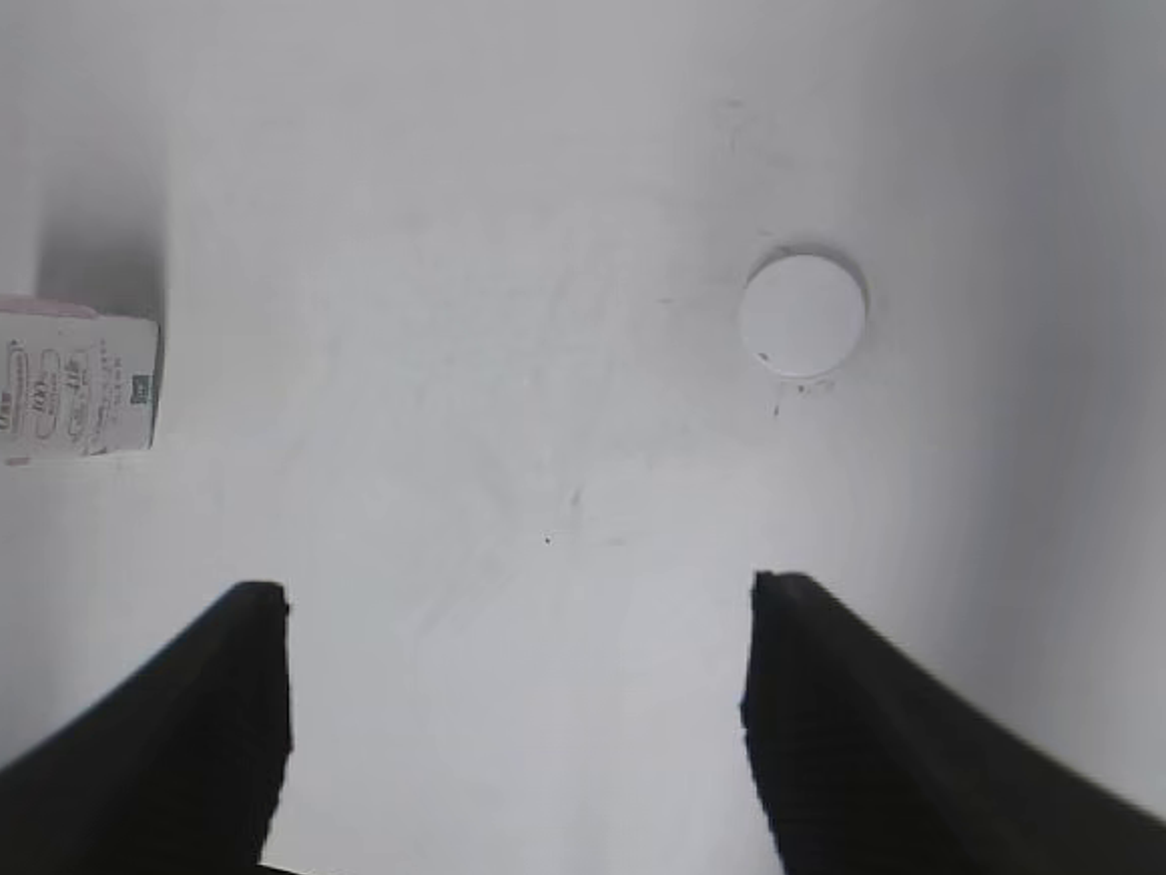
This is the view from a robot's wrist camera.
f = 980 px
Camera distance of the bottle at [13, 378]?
12.7 inches
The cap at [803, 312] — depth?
12.5 inches
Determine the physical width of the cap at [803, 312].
1.6 inches
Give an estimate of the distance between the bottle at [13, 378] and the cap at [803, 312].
10.1 inches
